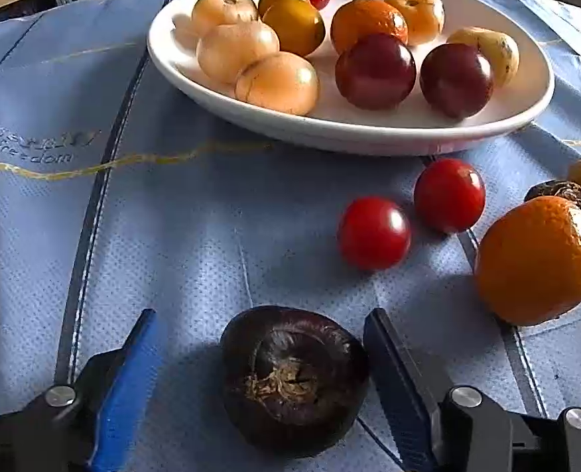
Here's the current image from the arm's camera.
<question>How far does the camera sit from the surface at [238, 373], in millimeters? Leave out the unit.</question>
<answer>106</answer>
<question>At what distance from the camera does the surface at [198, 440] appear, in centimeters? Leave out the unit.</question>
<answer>11.3</answer>
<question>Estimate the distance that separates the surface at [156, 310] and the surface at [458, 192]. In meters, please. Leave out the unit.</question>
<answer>0.122</answer>
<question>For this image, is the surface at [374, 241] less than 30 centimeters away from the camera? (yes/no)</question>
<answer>Yes</answer>
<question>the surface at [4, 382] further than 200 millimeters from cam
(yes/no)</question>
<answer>No</answer>
